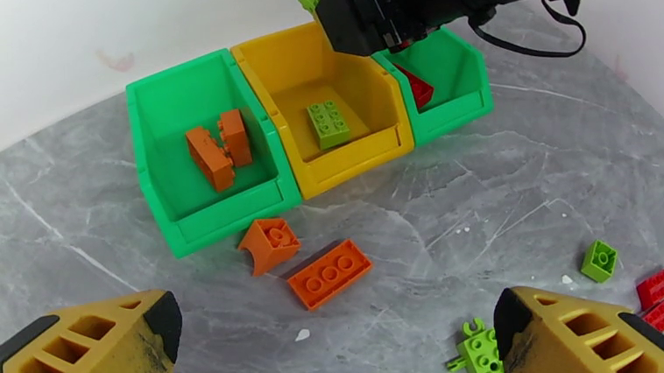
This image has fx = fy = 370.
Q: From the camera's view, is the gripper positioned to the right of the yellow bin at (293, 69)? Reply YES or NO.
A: YES.
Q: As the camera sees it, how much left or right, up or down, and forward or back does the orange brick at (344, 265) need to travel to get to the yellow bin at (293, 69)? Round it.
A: Left by 6 centimetres; up by 19 centimetres; forward by 14 centimetres.
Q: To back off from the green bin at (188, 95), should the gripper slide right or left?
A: Right.
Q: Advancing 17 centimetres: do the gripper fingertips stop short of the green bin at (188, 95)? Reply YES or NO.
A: YES.
